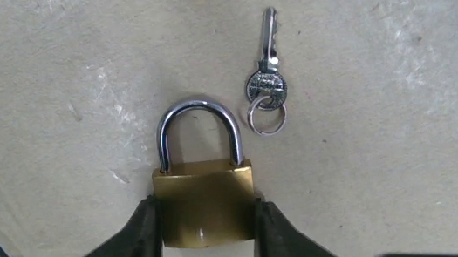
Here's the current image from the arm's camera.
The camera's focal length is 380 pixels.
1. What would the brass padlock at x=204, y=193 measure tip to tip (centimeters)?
5.5
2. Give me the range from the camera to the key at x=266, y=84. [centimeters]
13.4
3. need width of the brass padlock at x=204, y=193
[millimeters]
36
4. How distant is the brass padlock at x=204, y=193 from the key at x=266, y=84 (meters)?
0.046
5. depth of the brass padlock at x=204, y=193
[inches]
5.5
